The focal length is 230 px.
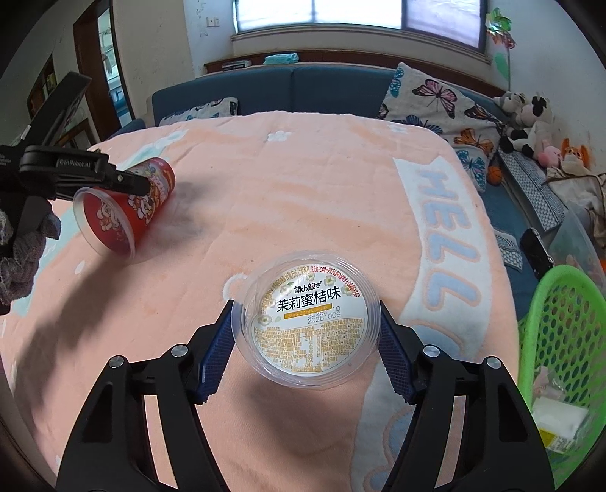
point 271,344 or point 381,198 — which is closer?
point 271,344

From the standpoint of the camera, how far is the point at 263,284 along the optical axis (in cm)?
11.6

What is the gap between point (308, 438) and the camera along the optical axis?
9.8cm

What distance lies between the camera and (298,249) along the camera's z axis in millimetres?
190

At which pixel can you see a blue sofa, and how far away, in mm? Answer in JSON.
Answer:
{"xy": [295, 91], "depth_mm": 997}

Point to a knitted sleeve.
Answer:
[23,257]

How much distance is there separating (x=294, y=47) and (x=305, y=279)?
195.1cm

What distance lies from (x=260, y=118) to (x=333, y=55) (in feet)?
3.565

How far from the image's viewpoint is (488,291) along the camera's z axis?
0.494 feet

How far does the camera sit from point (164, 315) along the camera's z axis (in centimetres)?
15.1

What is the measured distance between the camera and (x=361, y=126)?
36.4 centimetres

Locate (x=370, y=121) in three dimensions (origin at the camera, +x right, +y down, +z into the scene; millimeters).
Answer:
(124, -232, 386)

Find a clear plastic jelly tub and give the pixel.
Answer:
[309,322]

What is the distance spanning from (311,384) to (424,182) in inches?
10.15

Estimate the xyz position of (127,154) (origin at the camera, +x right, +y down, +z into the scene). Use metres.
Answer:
(-0.414, -0.208, 0.392)

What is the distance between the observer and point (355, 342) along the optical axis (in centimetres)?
9.0

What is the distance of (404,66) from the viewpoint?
75.9 centimetres

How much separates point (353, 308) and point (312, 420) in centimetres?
7.6

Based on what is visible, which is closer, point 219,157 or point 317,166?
point 317,166

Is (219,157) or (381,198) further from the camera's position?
(219,157)

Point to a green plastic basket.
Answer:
[561, 341]
